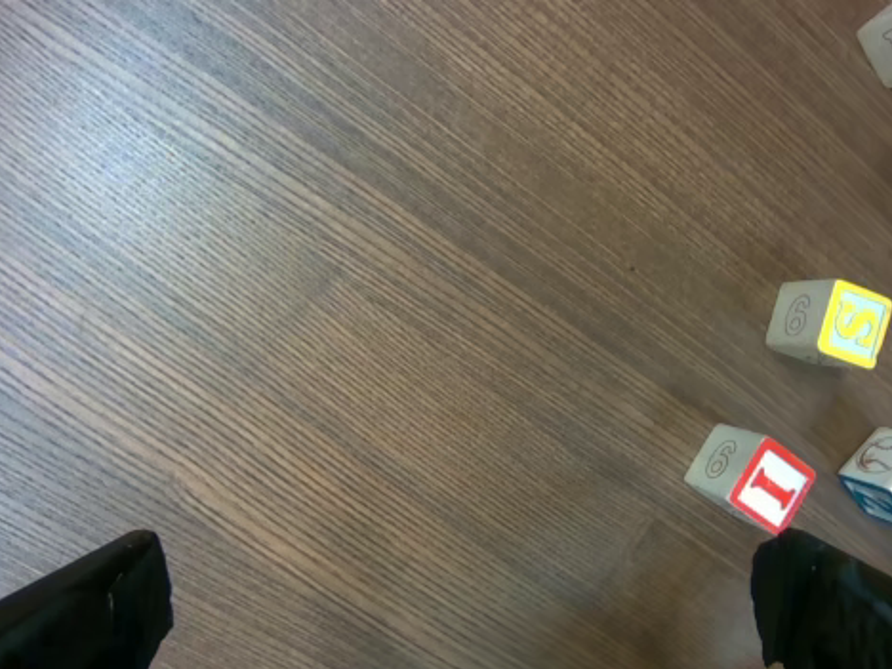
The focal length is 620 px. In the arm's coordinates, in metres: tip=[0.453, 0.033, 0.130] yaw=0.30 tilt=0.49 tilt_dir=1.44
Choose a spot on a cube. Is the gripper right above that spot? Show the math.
Cube: pixel (751, 477)
Spot straight below the gripper: (387, 428)
Gap right in the picture ~ 0.136 m
Gap up in the picture ~ -0.017 m
Picture right, in the arm's axes = (cos(yaw), sin(yaw)) = (cos(0.30), sin(0.30)) = (0.955, 0.296)
Picture up, in the arm's axes = (-sin(yaw), cos(yaw)) = (-0.296, 0.955)
Move = gap right * picture right + gap up * picture up = 0.136 * (0.955, 0.296) + (-0.017) * (-0.296, 0.955) = (0.135, 0.024) m
Goal = tip + move = (0.453, 0.033) + (0.135, 0.024) = (0.588, 0.057) m
Length of the move = sqrt(0.135**2 + 0.024**2) = 0.137 m
Lined up (within 0.02 m)? 0.137 >= 0.02, so no
